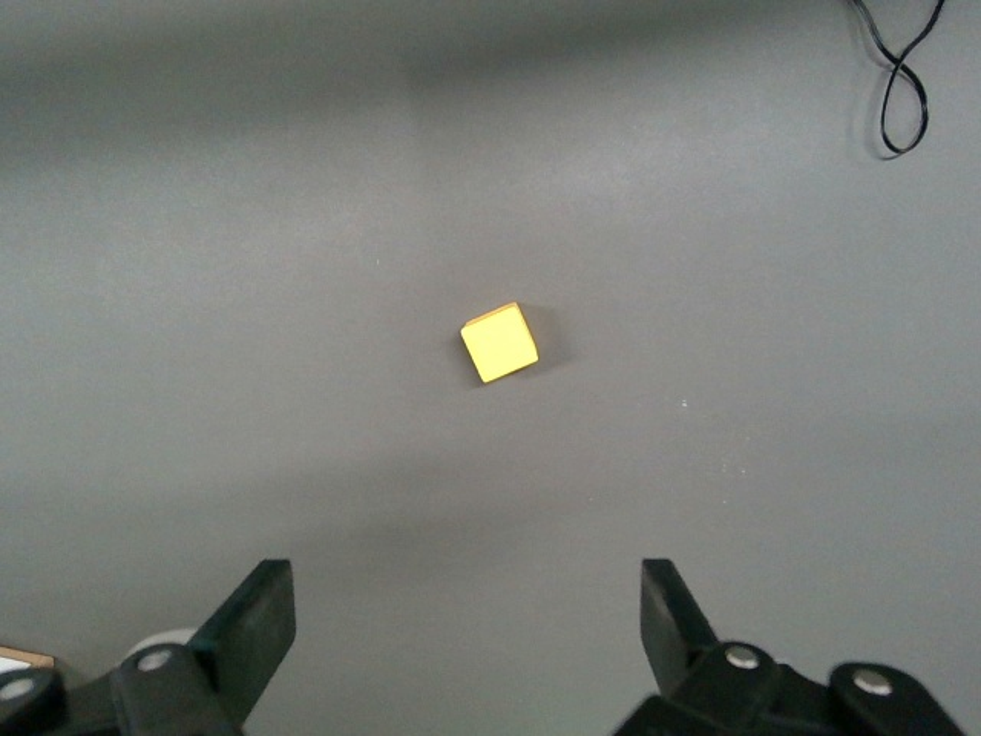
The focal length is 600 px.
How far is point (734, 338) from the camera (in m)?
0.538
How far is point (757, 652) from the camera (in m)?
0.105
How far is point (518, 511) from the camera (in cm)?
57.6
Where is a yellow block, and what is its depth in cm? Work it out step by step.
Pixel: (498, 341)
Opposite edges: (486, 313), (513, 372)
Size in the image = sqrt((513 - 486)^2 + (372 - 313)^2) = 65 px
Actual size: about 5.4 cm
Depth = focal length * actual size / size in the image = 600 * 5.4 / 65 = 49.8 cm
